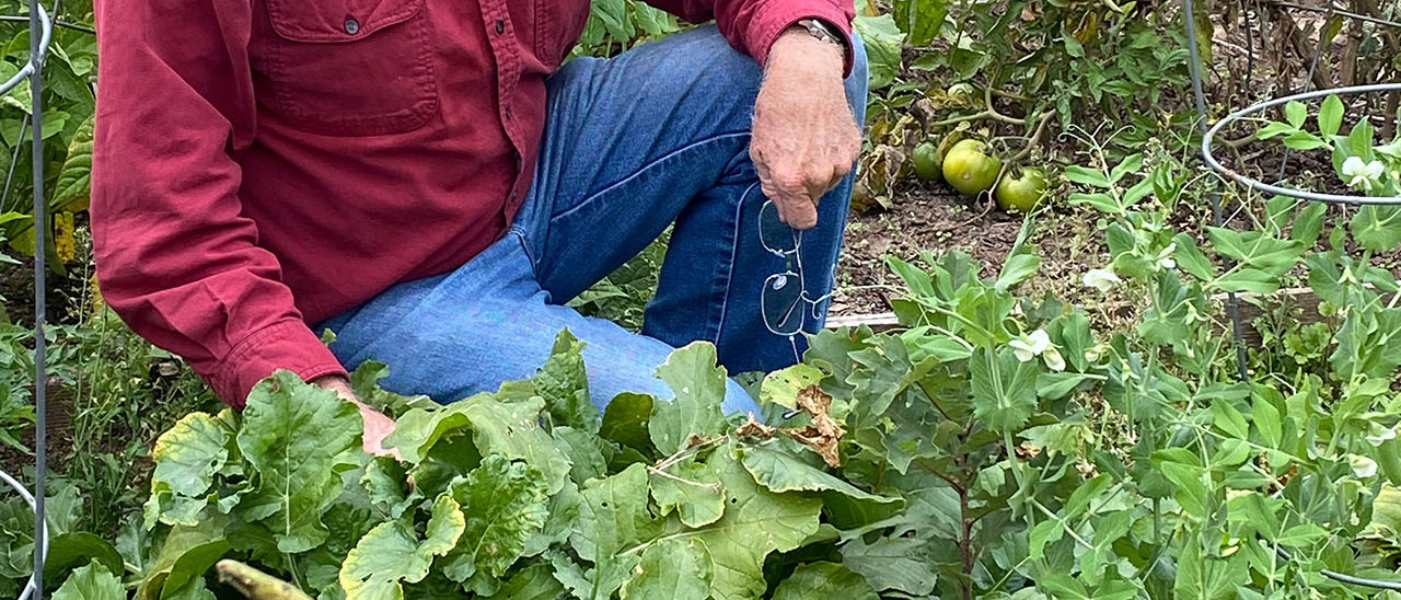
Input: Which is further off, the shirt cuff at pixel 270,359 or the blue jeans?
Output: the blue jeans
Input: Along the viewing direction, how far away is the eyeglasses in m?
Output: 1.95 meters
